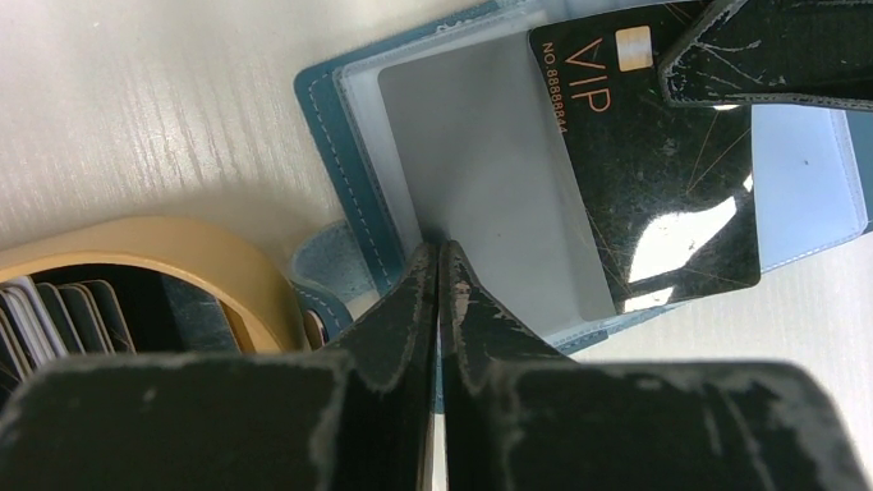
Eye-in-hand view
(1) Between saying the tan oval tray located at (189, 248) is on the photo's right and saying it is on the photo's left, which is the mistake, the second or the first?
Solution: the first
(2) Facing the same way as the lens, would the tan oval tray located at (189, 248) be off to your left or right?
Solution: left
